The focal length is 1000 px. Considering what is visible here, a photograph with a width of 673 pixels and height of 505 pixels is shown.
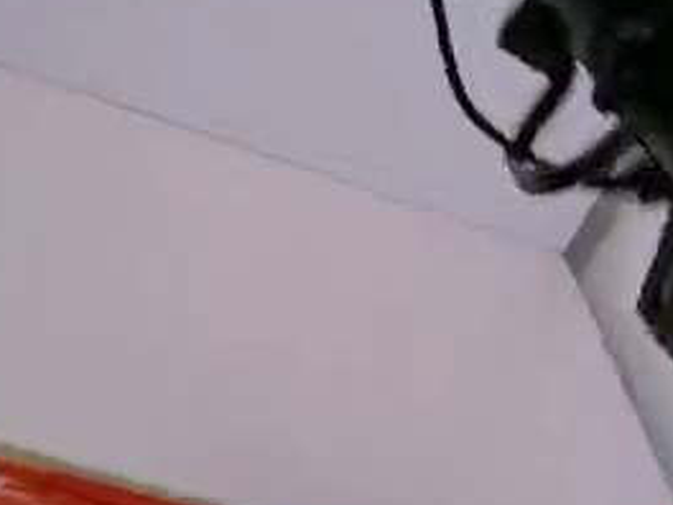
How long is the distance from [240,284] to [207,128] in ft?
0.663

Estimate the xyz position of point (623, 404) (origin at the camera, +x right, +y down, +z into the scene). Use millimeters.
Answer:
(215, 115, 788)

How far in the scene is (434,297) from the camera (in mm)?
792

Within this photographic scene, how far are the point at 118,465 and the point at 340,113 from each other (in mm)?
422

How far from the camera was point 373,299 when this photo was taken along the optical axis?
75.2 cm

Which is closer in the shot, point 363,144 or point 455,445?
point 455,445

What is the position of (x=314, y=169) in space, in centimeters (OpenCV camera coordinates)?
(-2.1, -7.2, 87.7)

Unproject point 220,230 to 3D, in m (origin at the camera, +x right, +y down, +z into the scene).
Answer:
(-0.087, -0.016, 0.736)

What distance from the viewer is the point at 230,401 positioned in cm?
58.9

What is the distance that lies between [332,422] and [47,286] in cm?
19.4

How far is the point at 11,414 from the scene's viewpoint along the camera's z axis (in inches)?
19.91

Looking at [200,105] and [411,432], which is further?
[200,105]

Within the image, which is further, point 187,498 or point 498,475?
point 498,475

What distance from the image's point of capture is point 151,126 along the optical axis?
82.0cm

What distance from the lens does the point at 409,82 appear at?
838 millimetres

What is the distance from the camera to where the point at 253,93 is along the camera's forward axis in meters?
0.829

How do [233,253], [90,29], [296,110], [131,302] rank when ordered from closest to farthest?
[131,302] → [233,253] → [90,29] → [296,110]

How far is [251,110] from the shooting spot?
837 millimetres

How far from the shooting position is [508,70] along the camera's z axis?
83.9 centimetres

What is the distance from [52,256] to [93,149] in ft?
0.491

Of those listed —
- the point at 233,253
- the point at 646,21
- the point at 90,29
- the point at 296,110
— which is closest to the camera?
the point at 646,21

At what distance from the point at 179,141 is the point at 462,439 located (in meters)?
0.339

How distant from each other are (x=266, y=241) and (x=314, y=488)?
0.785 ft
